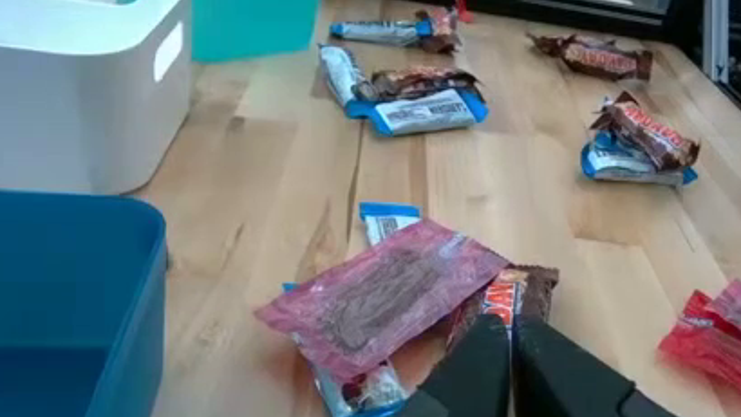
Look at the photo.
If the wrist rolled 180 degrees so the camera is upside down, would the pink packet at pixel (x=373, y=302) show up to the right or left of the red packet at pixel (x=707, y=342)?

Right

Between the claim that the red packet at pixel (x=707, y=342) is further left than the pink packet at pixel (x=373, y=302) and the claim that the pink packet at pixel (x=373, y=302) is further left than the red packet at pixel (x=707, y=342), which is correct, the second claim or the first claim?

The second claim

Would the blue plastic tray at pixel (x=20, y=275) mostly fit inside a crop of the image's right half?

No

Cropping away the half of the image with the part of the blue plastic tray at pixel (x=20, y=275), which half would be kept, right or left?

Right

